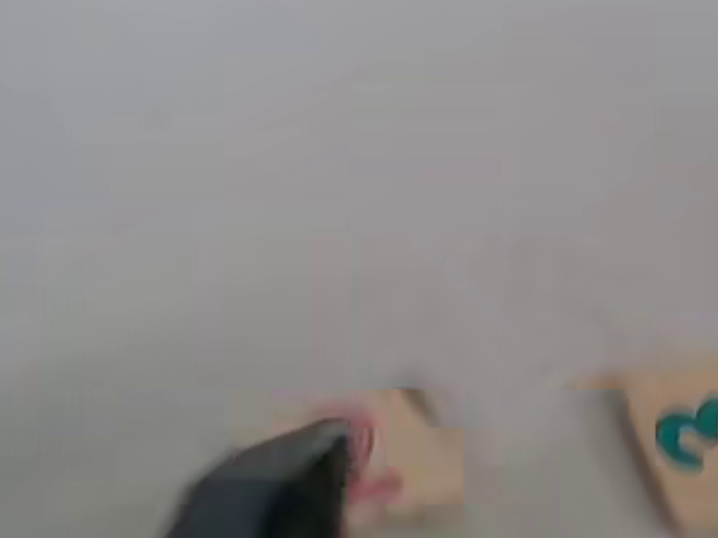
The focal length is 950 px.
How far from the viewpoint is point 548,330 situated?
0.19 meters

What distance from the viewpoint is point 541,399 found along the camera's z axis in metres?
0.18

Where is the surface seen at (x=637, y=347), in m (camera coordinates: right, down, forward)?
(0.057, 0.016, 0.187)

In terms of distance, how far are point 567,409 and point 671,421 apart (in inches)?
0.77

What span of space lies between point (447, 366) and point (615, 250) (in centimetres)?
5.2

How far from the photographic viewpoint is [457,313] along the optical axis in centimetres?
19.3

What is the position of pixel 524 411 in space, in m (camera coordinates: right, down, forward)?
(0.031, 0.027, 0.175)

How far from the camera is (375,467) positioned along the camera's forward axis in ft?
0.54

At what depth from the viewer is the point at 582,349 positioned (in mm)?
186

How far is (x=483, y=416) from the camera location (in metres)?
0.17

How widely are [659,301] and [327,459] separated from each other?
129 mm

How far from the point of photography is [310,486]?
8.0 centimetres

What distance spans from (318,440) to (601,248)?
0.13 meters

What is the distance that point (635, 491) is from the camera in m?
0.16

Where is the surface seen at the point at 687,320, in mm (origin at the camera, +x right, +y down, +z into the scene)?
(70, 11, 192)

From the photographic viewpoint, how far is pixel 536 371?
0.599ft
